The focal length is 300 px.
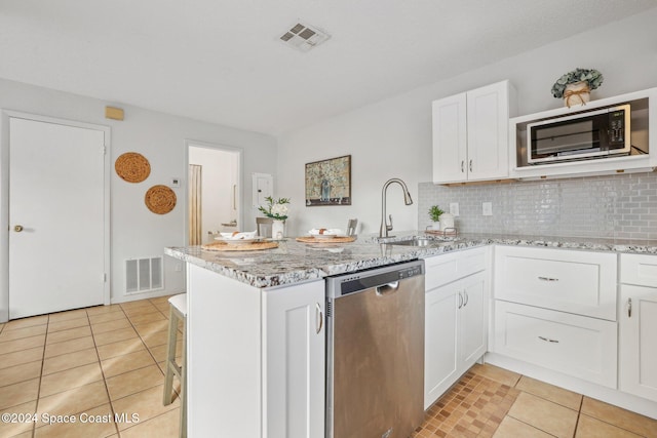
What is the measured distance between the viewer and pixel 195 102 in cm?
356

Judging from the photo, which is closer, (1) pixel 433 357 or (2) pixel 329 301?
(2) pixel 329 301

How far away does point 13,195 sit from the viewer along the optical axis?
9.82ft

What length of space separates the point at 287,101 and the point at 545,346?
3309 millimetres

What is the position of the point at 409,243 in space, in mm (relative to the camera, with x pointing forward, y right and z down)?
(2371, 634, 194)

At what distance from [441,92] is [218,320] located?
9.62 ft

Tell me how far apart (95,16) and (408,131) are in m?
2.76

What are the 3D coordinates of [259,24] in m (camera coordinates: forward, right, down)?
(2.11, -0.49, -1.37)

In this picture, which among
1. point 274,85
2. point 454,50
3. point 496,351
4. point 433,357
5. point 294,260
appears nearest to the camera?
point 294,260

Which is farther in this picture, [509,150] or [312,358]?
[509,150]

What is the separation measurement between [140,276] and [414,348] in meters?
3.65

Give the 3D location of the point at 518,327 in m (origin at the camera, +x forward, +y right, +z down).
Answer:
(1.95, 1.23, 0.70)

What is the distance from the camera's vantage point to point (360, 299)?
1077 millimetres

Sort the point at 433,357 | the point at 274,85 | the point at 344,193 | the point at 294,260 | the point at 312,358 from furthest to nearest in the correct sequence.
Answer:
the point at 344,193
the point at 274,85
the point at 433,357
the point at 294,260
the point at 312,358

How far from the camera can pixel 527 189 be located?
2453 mm

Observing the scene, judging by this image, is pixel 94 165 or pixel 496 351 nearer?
pixel 496 351

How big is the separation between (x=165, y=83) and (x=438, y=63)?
2647 mm

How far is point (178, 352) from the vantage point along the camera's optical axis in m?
2.29

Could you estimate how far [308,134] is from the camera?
4531 mm

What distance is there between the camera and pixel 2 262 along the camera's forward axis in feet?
9.64

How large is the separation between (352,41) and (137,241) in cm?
336

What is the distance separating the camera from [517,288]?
1953 mm

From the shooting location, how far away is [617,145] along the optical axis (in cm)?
180
